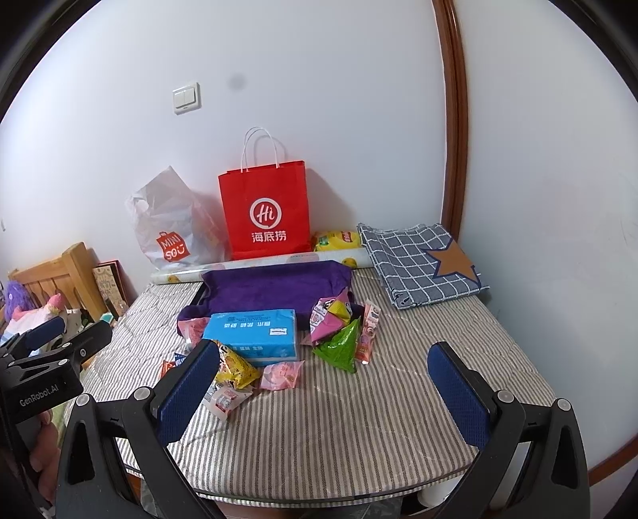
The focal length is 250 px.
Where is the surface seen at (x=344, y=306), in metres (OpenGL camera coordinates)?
(0.032, -0.053, -0.376)

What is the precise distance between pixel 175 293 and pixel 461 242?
88.7 centimetres

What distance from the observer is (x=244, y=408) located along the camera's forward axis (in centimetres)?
30.1

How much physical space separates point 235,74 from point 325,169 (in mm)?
402

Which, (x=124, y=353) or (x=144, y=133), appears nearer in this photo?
(x=124, y=353)

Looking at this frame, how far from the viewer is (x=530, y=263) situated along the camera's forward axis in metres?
0.411

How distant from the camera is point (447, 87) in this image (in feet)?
1.705

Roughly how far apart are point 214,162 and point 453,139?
0.721 metres

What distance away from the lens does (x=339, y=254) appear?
642 mm

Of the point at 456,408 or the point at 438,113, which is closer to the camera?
the point at 456,408

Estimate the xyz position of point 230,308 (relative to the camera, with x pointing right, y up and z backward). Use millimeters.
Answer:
(-205, -80, -509)

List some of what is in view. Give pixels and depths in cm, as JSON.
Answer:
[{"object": "striped mattress", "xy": [359, 431], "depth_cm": 26.7}]

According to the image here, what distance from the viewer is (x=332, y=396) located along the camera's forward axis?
32.0 cm

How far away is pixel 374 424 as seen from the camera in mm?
275

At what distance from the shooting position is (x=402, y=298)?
1.580 feet

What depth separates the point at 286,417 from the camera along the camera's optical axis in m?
0.291

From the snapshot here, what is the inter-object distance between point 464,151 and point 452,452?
2.463 ft

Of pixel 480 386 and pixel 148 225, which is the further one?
pixel 148 225
